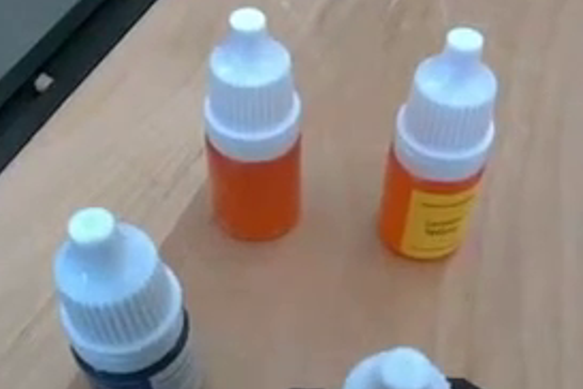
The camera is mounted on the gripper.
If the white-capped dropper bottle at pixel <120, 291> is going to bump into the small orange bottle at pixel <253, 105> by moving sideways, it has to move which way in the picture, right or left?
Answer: Right.
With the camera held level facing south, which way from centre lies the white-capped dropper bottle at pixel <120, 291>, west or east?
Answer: East.
